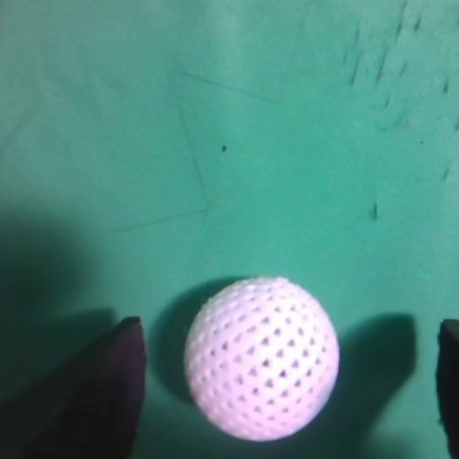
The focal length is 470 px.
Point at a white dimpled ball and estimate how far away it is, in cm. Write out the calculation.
Position in the image: (262, 359)
Edge pixels: (261, 277), (261, 441)
Size in the image = 441 - 277 = 164 px
Real size ≈ 4.1 cm
Depth = focal length * real size / size in the image = 470 * 4.1 / 164 = 11.7 cm
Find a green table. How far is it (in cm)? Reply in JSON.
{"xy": [272, 125], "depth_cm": 13.5}
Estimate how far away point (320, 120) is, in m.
0.13
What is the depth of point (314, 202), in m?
0.14
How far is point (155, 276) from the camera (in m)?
0.15
